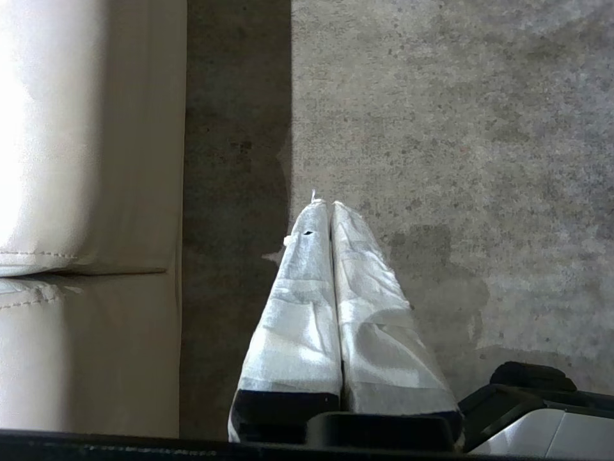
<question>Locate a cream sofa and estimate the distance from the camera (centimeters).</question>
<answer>(7, 193), 18.9 centimeters</answer>
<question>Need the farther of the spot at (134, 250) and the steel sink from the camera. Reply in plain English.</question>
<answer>This image doesn't seem to have a steel sink in it.</answer>
